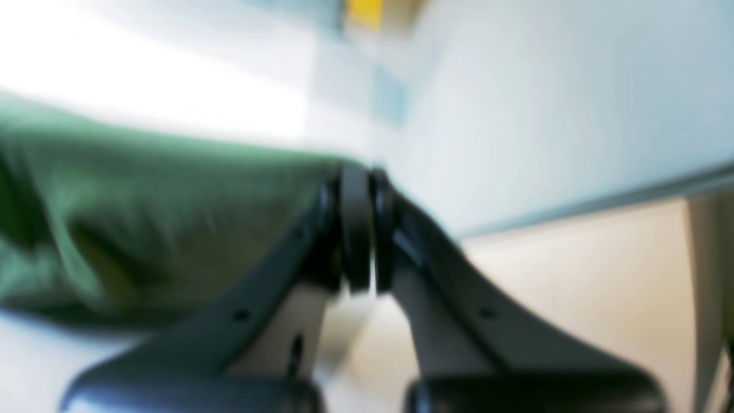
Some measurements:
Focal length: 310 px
Query: i need the depth for the spot at (x=518, y=274)
Answer in inches.
Result: The camera is 22.9 in from the spot at (x=518, y=274).
Query: How far does the spot at (x=640, y=319) sit from the spot at (x=33, y=105)? Answer in inches.
Result: roughly 43.1 in
Query: Estimate depth: the spot at (x=640, y=319). Answer in inches.
Result: About 27.0 in from the camera.
Query: Who's closer to the camera, the spot at (x=237, y=31) or the spot at (x=33, y=105)?
Result: The spot at (x=33, y=105) is in front.
Query: At what distance from the camera does the spot at (x=341, y=144) appear? Answer in inches.
Result: 19.7 in, roughly.
